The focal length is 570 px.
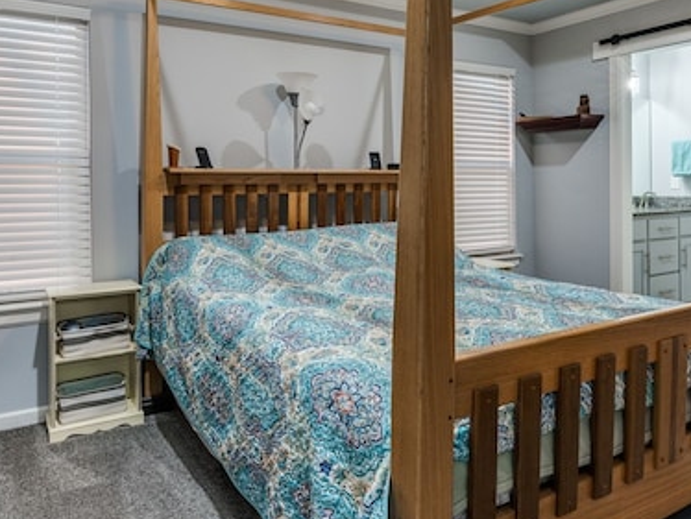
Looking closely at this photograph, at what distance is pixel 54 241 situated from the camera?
281 cm

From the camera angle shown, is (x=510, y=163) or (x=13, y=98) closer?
(x=13, y=98)

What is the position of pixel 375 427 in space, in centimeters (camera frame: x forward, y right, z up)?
(127, 6, -35)

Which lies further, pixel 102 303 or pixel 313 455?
pixel 102 303

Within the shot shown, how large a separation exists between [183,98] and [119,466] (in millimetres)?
1812

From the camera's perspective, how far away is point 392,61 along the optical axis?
3.66 meters

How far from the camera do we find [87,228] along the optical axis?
287cm

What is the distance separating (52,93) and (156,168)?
24.6 inches

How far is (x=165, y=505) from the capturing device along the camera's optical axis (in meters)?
2.17

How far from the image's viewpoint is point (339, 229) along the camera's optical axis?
3.12 m

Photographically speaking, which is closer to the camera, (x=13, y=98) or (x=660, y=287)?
(x=13, y=98)

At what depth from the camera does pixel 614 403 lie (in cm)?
145

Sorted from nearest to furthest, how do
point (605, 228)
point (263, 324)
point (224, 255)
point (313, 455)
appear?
point (313, 455) < point (263, 324) < point (224, 255) < point (605, 228)

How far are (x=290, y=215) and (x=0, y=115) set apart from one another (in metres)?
1.51

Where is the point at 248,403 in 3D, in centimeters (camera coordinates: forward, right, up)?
(171, -28, -41)

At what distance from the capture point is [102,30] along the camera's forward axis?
9.12 ft

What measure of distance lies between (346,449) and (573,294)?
1.51m

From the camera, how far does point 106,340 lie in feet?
9.00

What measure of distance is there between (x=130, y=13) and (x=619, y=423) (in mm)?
2813

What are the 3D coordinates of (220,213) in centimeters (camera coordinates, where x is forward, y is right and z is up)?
(314, -69, 27)

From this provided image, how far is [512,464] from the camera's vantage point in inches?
52.0

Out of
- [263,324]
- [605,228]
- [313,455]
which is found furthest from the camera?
[605,228]

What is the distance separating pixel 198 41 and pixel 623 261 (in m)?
3.12
